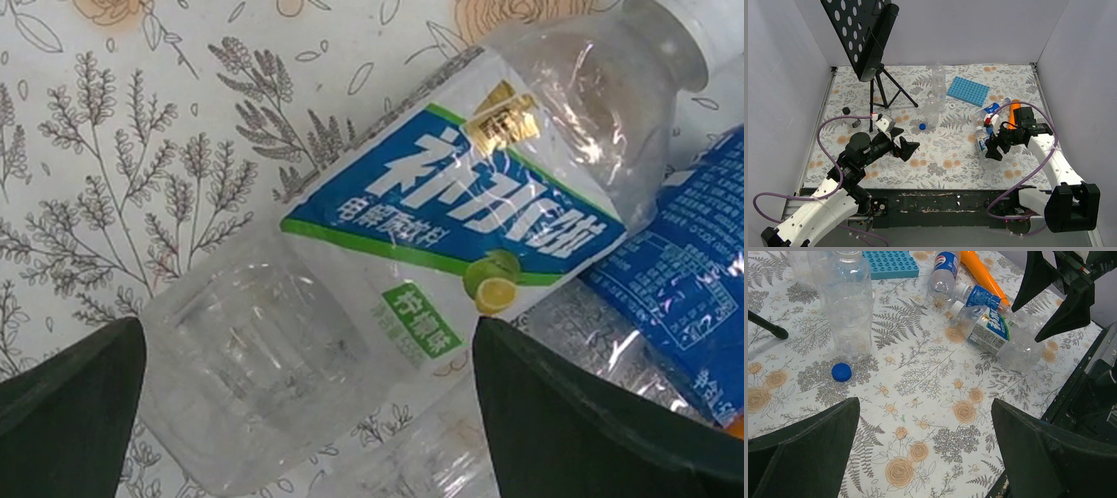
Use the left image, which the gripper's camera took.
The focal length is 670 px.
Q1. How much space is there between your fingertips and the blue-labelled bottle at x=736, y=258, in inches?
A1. approximately 4.2 in

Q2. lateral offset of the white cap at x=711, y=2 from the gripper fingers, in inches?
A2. 4.0 in to the right

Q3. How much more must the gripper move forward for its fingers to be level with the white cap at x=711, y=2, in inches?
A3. approximately 2.9 in

